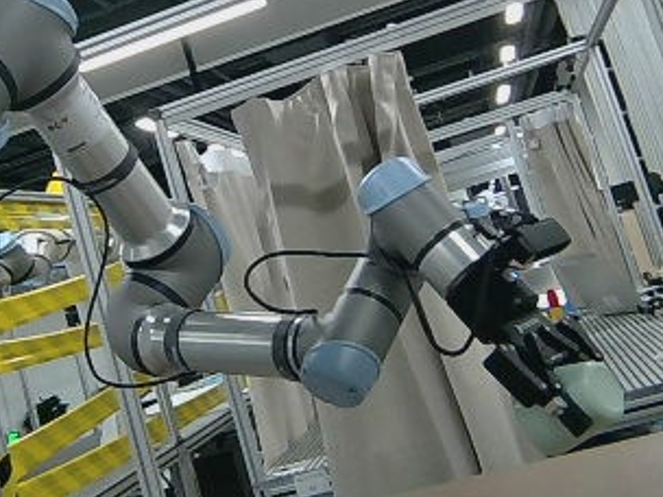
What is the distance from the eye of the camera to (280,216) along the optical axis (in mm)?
2401

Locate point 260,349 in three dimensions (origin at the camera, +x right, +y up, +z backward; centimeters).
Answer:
(-8.1, -11.5, -116.0)

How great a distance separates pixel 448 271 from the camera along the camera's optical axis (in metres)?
1.019

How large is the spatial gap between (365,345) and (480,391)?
3.956ft

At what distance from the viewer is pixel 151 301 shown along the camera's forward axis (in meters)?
1.279

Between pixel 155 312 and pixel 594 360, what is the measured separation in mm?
525

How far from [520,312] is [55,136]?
0.597 meters

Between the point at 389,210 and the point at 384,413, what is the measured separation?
136.7 centimetres

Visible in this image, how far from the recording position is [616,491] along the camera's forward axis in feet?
4.688

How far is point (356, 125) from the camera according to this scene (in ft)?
7.722

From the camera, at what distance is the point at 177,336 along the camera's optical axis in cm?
119.7

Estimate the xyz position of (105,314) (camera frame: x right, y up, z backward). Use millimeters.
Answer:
(-293, -87, -1302)

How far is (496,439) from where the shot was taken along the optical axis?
2.231 m

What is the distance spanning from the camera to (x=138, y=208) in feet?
4.241

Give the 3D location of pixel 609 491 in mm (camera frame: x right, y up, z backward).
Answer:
(371, -325, -1435)

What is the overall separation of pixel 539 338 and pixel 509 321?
32 millimetres

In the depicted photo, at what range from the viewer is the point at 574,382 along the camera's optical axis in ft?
3.211
